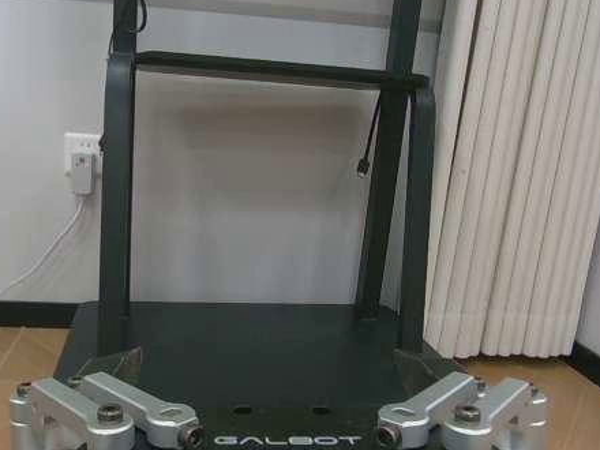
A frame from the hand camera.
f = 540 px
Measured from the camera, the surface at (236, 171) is 1138 millimeters away.
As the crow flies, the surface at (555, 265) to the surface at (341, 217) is 456 millimeters.
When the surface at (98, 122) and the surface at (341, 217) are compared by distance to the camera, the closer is the surface at (98, 122).
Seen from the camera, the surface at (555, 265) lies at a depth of 1180 millimeters.
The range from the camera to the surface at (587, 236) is 1184 millimeters.
